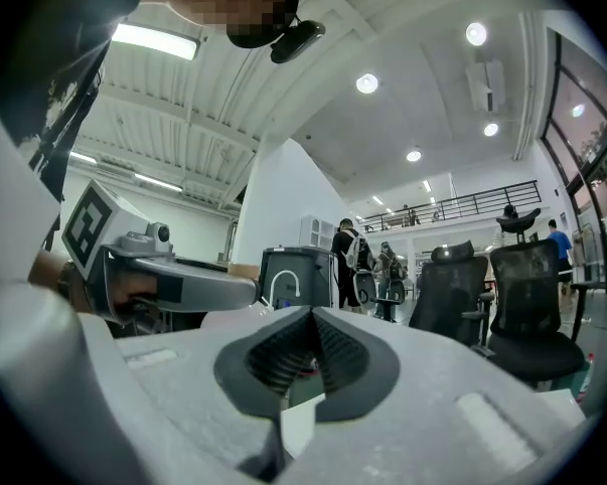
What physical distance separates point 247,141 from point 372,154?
5.21 meters

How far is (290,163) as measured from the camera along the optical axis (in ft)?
9.29

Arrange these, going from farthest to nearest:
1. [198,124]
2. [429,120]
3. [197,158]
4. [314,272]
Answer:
1. [429,120]
2. [197,158]
3. [198,124]
4. [314,272]

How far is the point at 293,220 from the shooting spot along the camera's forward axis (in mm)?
2774

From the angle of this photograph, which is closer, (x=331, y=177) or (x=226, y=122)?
(x=226, y=122)

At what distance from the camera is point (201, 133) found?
177.8 cm

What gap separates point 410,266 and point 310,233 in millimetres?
4230

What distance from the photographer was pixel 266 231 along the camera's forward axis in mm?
1515

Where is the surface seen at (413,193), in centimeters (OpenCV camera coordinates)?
(531.5, -231.6, 622.6)

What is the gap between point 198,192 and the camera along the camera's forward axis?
11.792ft

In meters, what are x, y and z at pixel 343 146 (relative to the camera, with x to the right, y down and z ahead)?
(1.525, -3.644, 5.083)

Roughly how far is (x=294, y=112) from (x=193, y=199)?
3.91 m

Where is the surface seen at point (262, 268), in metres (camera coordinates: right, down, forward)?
(-0.400, 0.251, 1.456)

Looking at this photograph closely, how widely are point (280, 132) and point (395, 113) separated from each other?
4390 millimetres

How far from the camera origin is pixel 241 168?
8.358 ft

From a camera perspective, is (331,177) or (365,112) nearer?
(365,112)

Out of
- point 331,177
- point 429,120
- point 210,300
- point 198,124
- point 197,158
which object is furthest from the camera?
point 331,177

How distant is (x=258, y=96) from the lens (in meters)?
1.26

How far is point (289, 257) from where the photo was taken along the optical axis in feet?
4.28

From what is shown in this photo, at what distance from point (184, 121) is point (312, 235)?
265.3cm

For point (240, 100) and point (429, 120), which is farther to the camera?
point (429, 120)

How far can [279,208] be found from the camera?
252.2 centimetres

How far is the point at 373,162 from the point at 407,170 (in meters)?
1.46
